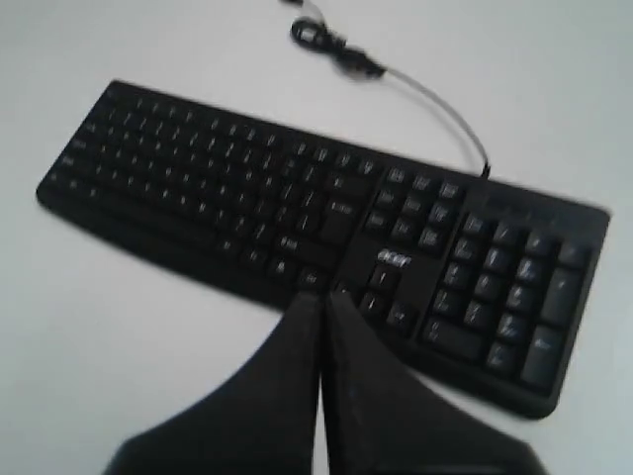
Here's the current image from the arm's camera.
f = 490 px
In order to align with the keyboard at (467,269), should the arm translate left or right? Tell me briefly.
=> The keyboard at (467,269) lies to the gripper's right.
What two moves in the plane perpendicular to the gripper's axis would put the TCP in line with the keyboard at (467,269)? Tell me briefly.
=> Move 0.096 metres right and 0.065 metres down.
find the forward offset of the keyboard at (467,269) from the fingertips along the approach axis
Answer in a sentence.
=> The forward offset of the keyboard at (467,269) from the gripper's fingertips along the approach axis is 0.177 metres.
